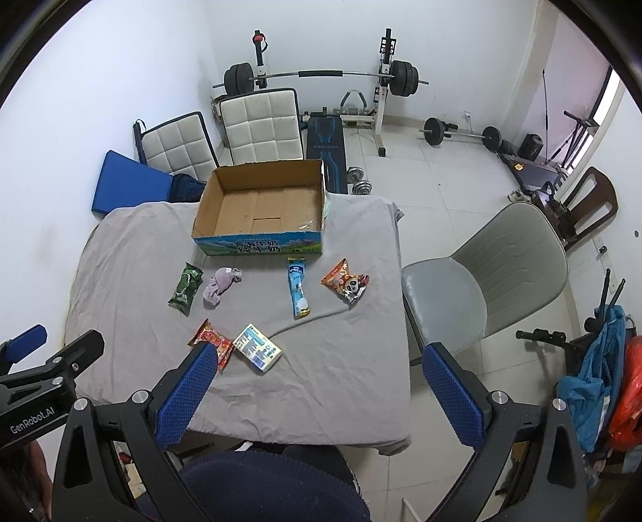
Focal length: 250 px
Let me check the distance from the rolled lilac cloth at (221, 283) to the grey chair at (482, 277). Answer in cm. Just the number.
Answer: 93.6
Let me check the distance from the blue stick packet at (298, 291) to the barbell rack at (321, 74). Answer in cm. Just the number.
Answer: 171.2
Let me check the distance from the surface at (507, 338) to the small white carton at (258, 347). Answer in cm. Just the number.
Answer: 146.7
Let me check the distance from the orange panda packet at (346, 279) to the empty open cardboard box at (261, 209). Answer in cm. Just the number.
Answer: 33.2
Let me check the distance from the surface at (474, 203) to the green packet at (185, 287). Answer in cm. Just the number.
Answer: 196.1
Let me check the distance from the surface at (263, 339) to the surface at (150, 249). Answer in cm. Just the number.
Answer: 49.1
